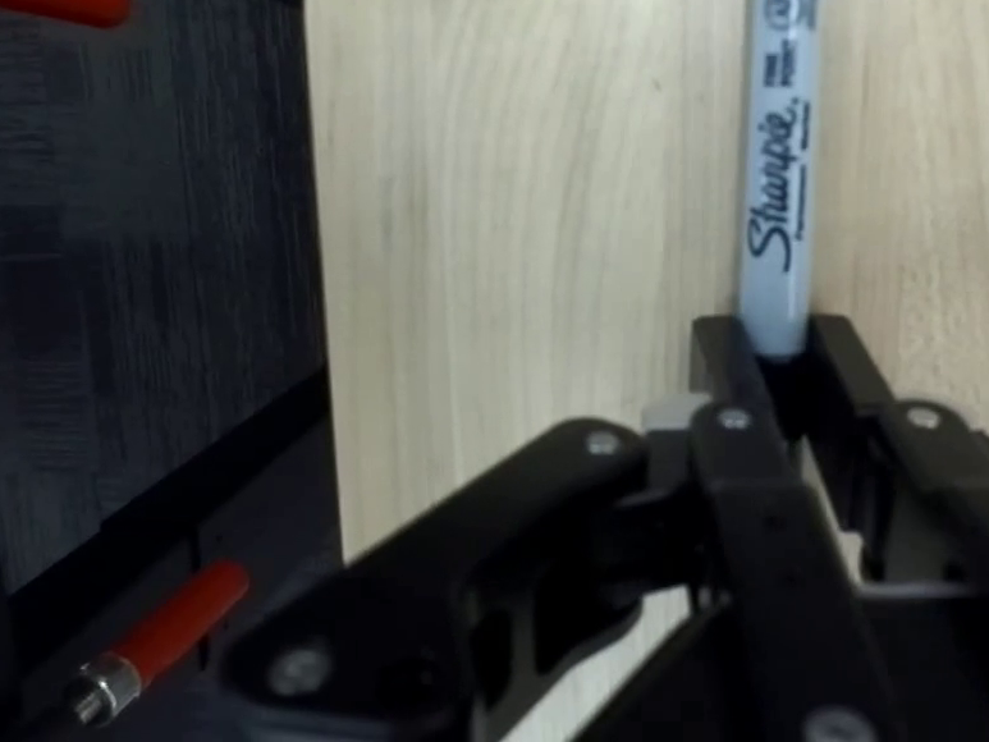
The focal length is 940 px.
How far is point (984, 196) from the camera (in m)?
0.17
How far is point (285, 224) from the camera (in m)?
1.09
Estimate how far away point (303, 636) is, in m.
0.09
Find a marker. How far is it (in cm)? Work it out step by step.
Pixel: (774, 276)
Opposite edges: (750, 93), (816, 95)
Span in the image = √((816 - 750)² + (95 - 93)²) = 66 px
Actual span ≈ 1.1 cm
Distance = focal length · actual span / span in the image = 940 · 1.1 / 66 = 15.7 cm
